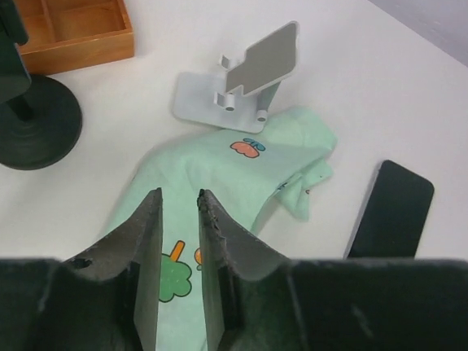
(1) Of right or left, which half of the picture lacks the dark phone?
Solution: Left
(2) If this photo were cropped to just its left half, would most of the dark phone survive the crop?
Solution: No
